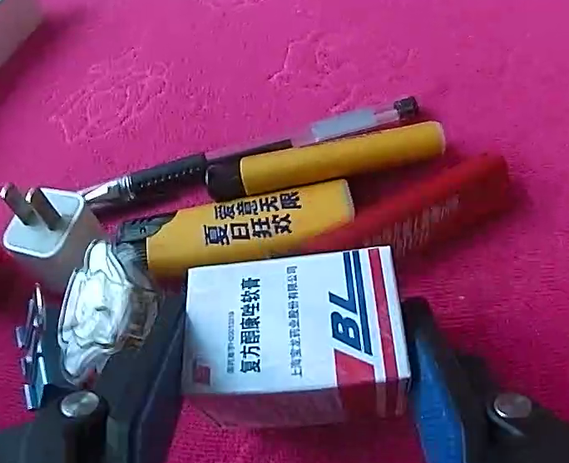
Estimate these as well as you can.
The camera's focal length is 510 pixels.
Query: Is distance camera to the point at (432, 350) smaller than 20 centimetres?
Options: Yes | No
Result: Yes
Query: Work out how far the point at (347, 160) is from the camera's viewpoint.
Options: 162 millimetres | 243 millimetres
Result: 162 millimetres
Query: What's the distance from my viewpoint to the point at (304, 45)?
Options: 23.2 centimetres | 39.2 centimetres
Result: 23.2 centimetres
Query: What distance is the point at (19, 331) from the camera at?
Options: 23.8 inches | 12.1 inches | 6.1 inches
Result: 6.1 inches
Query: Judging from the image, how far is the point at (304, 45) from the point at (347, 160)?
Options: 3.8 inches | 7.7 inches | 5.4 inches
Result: 3.8 inches
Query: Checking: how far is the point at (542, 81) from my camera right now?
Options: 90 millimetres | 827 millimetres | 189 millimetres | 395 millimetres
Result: 189 millimetres
